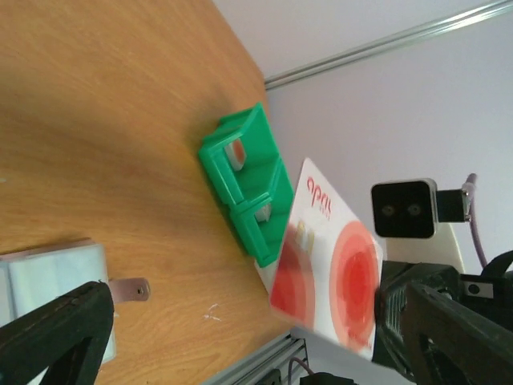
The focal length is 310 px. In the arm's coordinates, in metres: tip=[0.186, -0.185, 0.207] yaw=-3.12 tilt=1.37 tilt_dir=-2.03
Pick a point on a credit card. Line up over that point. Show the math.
Credit card: pixel (333, 261)
Spot straight below the gripper: (256, 301)
Offset right in the picture ≈ 0.026 m
Offset up in the picture ≈ 0.019 m
Picture right, in the arm's axes = (cos(yaw), sin(yaw)) = (cos(-3.12), sin(-3.12)) = (-1.000, -0.022)
Picture up, in the arm's axes = (-sin(yaw), cos(yaw)) = (0.022, -1.000)
Move = offset right · picture right + offset up · picture up = 0.026 · (-1.000, -0.022) + 0.019 · (0.022, -1.000) = (-0.026, -0.020) m
Goal = tip + move = (0.186, -0.185) + (-0.026, -0.020) = (0.160, -0.205) m
Length of the move = √((-0.026)² + (-0.020)²) = 0.033 m
Lined up before the move (within 0.02 m)? 0.033 ≥ 0.02, so no
